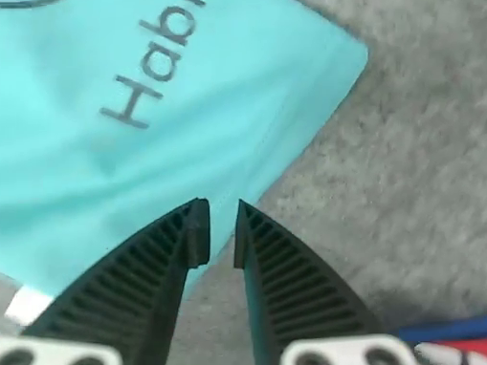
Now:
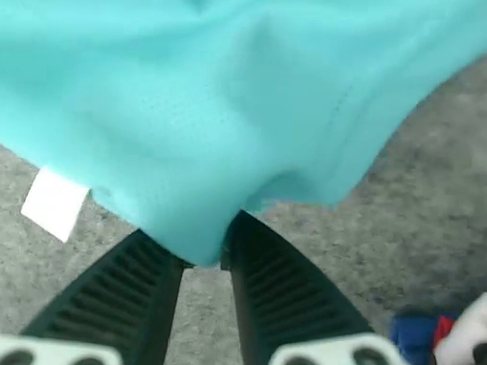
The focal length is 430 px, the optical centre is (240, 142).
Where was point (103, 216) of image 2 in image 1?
hidden
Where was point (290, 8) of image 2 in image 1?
[167, 162]
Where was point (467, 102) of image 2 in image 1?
[289, 202]
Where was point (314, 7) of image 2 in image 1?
[181, 160]
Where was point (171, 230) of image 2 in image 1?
hidden
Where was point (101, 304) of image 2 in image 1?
on the gripper
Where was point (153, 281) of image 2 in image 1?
on the gripper
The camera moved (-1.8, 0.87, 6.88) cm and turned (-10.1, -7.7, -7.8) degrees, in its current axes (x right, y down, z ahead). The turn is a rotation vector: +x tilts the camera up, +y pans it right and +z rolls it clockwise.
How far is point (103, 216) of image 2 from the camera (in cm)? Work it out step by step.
Same point in image 1: hidden, so can't triangulate
Depth by eye ≈ 16.2 cm
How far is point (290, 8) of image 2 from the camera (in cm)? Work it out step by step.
Same point in image 1: (167, 162)
Lens distortion: small
Corrected for the turn = (167, 162) rotated by (10.1, 7.7, 7.8) degrees = (228, 80)
Parallax in y = 80 - 8 = 72 px
Pixels from centre = 80 - 142 = -62 px
Depth = (focal length × move down - pixels from centre × move ahead) / parallax = (430 × 0.87 - (-62) × 6.88) / 72 = (374.1 - (-426.56)) / 72 = 800.66 / 72 = 11.1 cm
